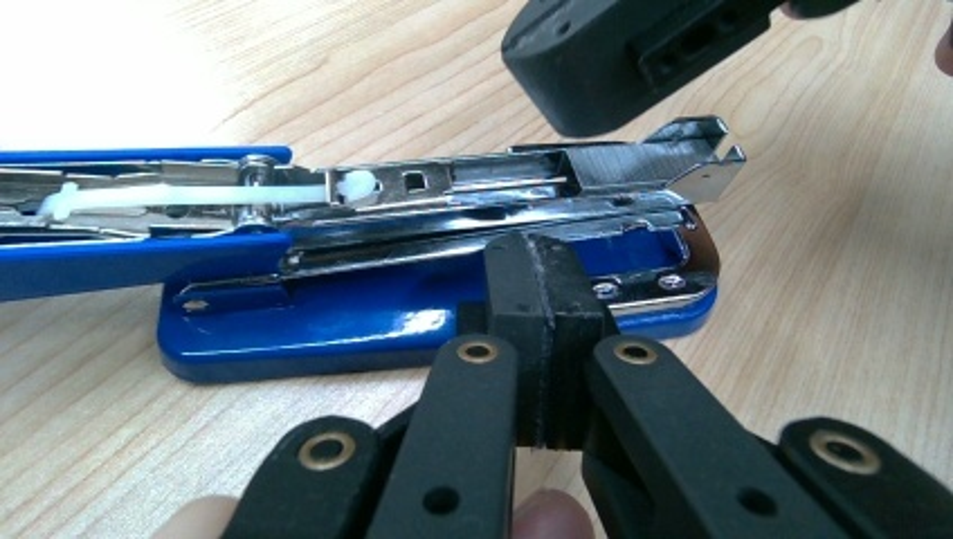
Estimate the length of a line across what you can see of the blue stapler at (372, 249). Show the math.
Physical size ≈ 4.4 cm
Edge pixels: (368, 164), (379, 368)
Size in pixels = sqrt((379 - 368)^2 + (368 - 164)^2) = 204 px
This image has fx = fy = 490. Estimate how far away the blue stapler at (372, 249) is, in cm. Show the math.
Depth = focal length * physical size / size in pixels = 490 * 4.4 / 204 = 10.6 cm
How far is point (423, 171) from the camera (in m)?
0.104
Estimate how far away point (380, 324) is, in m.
0.106
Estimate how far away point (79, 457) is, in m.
0.094
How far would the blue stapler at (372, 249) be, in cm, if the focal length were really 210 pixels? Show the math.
Depth = focal length * physical size / size in pixels = 210 * 4.4 / 204 = 4.5 cm
